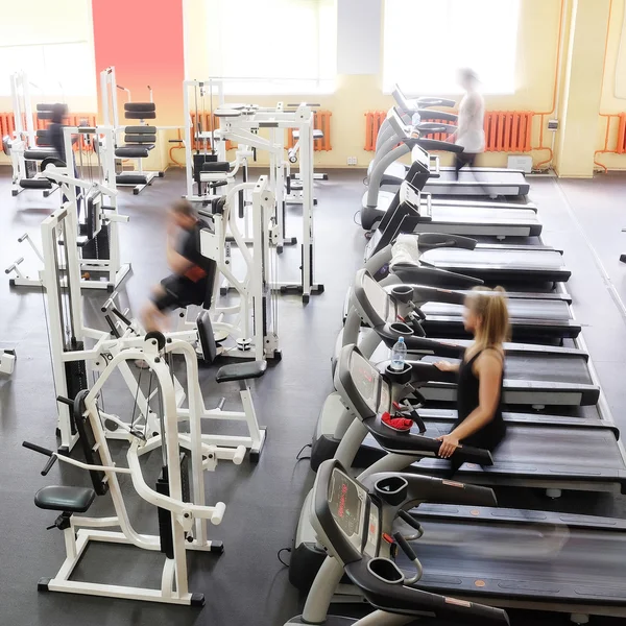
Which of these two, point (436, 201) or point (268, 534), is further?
point (436, 201)

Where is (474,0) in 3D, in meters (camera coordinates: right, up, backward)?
(2.09, 4.04, -11.24)

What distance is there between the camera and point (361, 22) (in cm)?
1100

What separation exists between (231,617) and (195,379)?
3.34 feet

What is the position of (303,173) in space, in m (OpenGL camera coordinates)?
(-0.08, 1.13, -7.06)

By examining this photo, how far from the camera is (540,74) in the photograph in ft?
37.2

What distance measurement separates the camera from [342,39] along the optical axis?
11102 millimetres

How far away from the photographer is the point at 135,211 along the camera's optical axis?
9.80 metres

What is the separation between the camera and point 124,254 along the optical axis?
8.38 metres

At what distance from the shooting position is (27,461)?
4.86 m

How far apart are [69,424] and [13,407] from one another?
0.72m

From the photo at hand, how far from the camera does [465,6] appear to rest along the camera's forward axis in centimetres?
1127

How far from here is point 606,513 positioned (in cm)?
437

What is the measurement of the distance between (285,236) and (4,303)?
285 cm

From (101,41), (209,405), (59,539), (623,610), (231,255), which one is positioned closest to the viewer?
(623,610)

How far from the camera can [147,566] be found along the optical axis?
158 inches

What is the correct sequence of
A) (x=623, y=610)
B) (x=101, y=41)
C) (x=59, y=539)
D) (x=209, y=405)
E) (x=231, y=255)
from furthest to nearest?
(x=101, y=41) → (x=231, y=255) → (x=209, y=405) → (x=59, y=539) → (x=623, y=610)

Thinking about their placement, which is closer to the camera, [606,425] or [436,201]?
[606,425]

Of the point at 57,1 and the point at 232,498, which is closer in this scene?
the point at 232,498

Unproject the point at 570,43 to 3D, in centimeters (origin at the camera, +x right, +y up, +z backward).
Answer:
(318, 333, -1074)

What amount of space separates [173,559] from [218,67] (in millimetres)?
9109

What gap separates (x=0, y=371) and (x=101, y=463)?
7.45ft

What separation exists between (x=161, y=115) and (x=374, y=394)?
8.92 metres
